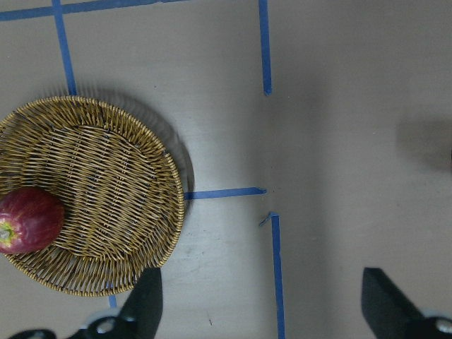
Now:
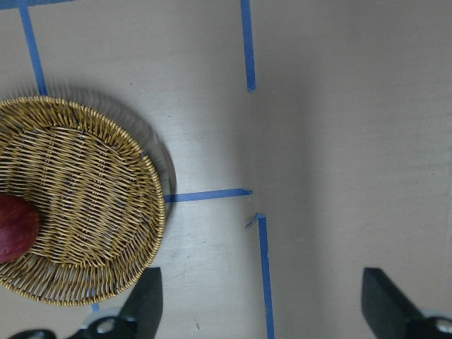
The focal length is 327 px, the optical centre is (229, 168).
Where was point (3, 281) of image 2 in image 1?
[28, 271]
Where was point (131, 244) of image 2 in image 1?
[150, 238]
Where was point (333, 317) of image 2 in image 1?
[343, 316]
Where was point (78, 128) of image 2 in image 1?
[104, 127]
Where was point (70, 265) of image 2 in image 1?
[91, 258]
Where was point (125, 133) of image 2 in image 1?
[149, 132]
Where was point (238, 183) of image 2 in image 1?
[253, 182]
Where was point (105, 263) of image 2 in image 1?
[124, 256]
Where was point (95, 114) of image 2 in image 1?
[122, 113]
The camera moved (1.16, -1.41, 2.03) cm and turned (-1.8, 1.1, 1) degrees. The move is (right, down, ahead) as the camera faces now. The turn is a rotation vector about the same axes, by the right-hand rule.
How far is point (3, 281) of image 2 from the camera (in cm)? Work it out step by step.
In image 1: (28, 271)
Lens distortion: small
Corrected for the turn = (28, 271) rotated by (1.8, -1.1, -1) degrees = (23, 265)
Shift in x = 23 − 3 = 20 px
Pixels from centre = 23 − 229 = -206 px
Depth = (focal length × move right − pixels from centre × move ahead) / shift = (327 × 1.16 − (-206) × 2.03) / 20 = (379.32 − (-418.18)) / 20 = 797.5 / 20 = 39.9 cm
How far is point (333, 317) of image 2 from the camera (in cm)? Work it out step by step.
In image 1: (343, 316)
Lens distortion: small
Corrected for the turn = (343, 316) rotated by (1.8, -1.1, -1) degrees = (337, 301)
Shift in y = 301 − 317 = -16 px
Pixels from centre = 301 − 168 = 133 px
Depth = (focal length × move down − pixels from centre × move ahead) / shift = (327 × (-1.41) − 133 × 2.03) / (-16) = (-461.07 − 269.99) / (-16) = -731.06 / (-16) = 45.7 cm
